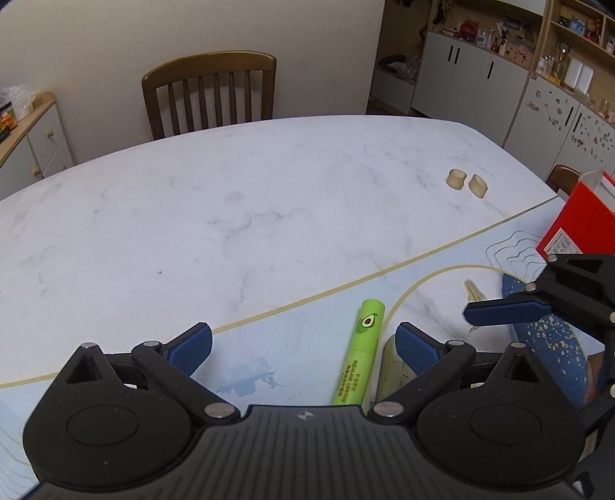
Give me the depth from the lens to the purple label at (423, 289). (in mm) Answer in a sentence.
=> There isn't a purple label in this view.
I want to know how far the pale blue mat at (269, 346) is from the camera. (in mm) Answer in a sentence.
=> It's about 179 mm away.
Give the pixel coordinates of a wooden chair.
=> (210, 66)
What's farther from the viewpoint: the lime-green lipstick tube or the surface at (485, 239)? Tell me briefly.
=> The surface at (485, 239).
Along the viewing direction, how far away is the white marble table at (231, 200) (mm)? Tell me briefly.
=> 271 mm.
